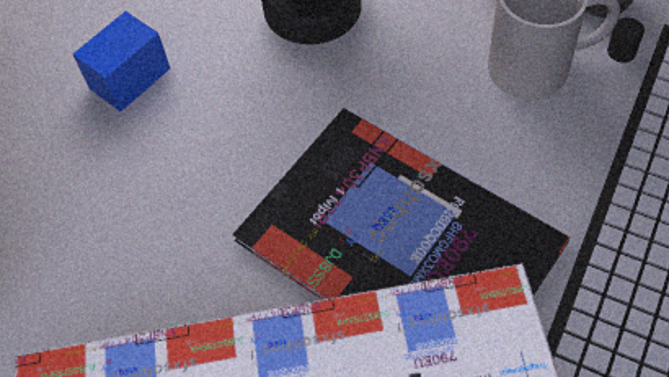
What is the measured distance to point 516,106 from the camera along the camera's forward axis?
74.5 cm

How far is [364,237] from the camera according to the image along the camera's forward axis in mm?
679

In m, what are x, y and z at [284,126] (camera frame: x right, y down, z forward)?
(-0.042, -0.053, 0.749)

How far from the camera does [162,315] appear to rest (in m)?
0.67

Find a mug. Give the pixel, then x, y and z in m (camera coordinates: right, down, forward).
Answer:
[534,48], at (0.159, -0.112, 0.689)

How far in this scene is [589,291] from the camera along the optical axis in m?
0.64

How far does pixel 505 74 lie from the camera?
28.92 inches

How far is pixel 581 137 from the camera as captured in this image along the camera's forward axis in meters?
0.73

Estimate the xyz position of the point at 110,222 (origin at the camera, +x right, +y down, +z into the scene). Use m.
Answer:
(-0.179, 0.027, 0.711)

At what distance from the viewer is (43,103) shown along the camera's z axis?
2.545ft

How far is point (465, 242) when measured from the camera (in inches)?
26.46
